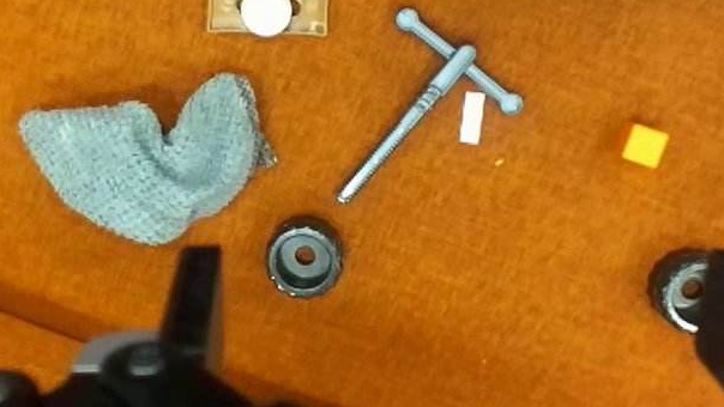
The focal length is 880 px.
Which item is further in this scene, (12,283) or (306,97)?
(12,283)

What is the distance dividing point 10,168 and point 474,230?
0.39m

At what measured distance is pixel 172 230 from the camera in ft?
2.18

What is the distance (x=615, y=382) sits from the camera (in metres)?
0.70

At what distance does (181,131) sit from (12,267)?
0.697ft

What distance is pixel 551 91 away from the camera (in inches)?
26.27

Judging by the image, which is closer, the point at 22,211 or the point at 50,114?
the point at 50,114

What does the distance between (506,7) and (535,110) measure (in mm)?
80

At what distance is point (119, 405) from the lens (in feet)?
0.35

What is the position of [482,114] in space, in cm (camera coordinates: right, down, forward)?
(9.1, -6.8, 67.4)

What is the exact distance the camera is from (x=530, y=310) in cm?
69.8

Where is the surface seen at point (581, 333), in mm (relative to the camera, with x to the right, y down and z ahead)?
(169, 100, 697)

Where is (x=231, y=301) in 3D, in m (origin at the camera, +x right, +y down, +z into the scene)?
(-0.109, 0.081, 0.729)

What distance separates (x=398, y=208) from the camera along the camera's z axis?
698 mm

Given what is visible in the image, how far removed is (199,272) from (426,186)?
1.812 ft

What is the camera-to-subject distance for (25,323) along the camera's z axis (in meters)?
0.72

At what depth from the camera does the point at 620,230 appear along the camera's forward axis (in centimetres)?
67.9

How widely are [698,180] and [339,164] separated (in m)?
0.27

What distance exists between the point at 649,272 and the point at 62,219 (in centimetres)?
47.3

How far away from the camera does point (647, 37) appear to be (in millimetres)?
656

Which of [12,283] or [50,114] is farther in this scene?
[12,283]
